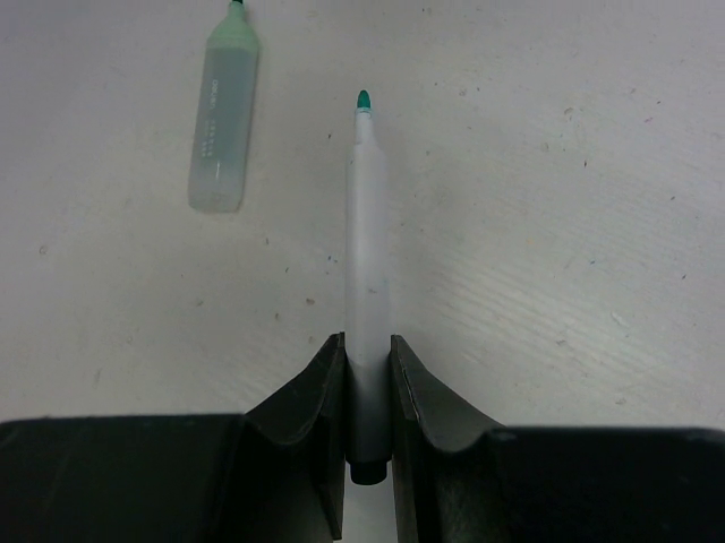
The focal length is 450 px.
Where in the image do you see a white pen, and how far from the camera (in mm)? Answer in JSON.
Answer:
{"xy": [364, 249], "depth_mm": 130}

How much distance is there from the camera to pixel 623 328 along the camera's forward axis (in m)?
0.168

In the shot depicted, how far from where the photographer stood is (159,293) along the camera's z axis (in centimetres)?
19.8

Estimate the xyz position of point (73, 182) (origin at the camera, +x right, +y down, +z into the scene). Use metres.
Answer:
(-0.144, -0.046, 0.213)

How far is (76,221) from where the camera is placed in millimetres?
210

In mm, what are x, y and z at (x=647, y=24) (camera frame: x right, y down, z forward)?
(116, -107, 185)

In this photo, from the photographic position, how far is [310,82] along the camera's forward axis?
203 millimetres

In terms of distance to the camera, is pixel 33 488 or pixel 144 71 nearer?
pixel 33 488

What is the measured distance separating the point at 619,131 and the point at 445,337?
11.0cm

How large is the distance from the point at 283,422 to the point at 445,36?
185 millimetres

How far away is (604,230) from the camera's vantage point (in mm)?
175

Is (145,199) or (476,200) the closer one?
(476,200)

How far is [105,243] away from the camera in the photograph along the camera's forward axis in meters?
0.205

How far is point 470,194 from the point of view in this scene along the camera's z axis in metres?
0.185

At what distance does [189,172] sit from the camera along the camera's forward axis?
0.668 ft

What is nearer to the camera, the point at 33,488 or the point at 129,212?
the point at 33,488

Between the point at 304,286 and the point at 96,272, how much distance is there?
10.0 cm

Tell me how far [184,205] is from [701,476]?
20.8 centimetres

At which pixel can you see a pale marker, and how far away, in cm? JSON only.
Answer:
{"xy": [222, 125], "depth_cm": 19.4}
